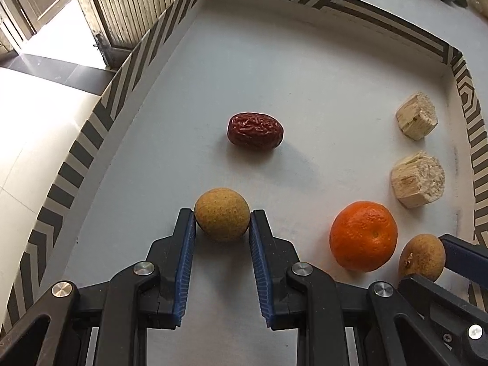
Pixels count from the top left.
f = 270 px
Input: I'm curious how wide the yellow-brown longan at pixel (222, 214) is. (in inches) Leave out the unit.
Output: 0.9
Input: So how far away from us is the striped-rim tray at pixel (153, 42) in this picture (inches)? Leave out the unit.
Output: 5.7
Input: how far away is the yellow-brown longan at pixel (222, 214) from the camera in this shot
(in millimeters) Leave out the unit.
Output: 112
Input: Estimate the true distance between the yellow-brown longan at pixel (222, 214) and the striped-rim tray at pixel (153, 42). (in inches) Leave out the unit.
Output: 4.1
